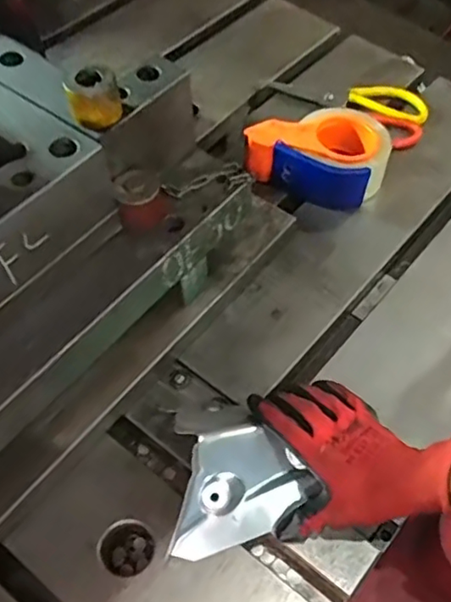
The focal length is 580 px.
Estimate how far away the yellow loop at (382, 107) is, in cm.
78.4
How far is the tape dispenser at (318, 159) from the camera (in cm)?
69.7
